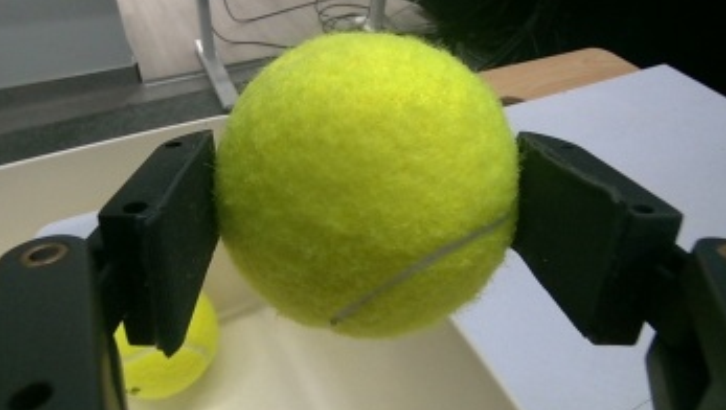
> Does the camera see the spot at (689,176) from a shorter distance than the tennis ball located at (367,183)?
no
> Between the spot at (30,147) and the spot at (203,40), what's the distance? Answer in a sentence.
Going straight from the spot at (30,147) to the spot at (203,40) covers 0.729 meters.
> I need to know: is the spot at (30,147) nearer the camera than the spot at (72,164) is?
no
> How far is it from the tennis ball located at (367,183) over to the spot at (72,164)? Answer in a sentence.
The distance separating the tennis ball located at (367,183) and the spot at (72,164) is roughly 0.171 meters.
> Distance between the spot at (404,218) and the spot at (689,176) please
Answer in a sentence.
The distance of the spot at (404,218) from the spot at (689,176) is about 0.505 meters.
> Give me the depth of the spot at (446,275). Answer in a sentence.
Seen from the camera, the spot at (446,275) lies at a depth of 0.095 meters.
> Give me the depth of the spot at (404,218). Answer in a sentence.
The z-distance from the camera to the spot at (404,218) is 0.089 meters.
